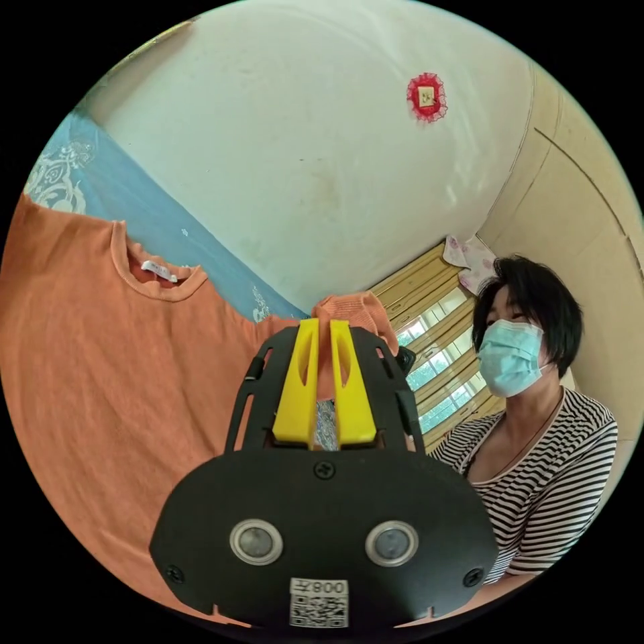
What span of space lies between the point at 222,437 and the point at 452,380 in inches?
102.60

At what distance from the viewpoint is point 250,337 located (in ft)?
2.28

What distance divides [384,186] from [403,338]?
1.77m

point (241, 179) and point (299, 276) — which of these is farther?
point (299, 276)

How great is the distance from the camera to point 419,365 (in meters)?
2.22

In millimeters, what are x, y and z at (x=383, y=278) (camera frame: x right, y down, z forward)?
(869, -720, 2614)

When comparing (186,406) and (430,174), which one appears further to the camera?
(430,174)

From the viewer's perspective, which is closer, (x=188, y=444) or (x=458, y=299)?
(x=188, y=444)

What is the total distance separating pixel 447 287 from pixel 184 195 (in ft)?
9.70

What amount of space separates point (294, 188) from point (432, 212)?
5.575 ft

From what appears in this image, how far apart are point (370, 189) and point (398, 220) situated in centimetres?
60.3

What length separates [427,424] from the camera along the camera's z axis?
202.1 centimetres

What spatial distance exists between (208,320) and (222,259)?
1.675ft

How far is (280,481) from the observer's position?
1.75 inches

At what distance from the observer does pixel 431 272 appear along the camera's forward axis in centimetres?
240.4

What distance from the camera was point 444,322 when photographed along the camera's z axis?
225.1 centimetres

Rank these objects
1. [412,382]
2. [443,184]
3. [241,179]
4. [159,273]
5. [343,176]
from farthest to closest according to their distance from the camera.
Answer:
[412,382] → [443,184] → [343,176] → [241,179] → [159,273]

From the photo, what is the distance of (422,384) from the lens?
7.089 ft

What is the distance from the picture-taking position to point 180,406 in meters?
0.30

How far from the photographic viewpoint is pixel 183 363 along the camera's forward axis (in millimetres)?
364

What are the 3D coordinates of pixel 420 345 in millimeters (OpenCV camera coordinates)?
(1265, 218, 2264)

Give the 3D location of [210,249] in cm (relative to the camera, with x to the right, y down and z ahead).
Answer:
(-56.2, -39.1, 78.9)

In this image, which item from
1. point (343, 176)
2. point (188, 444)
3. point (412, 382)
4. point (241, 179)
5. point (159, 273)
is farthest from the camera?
point (412, 382)
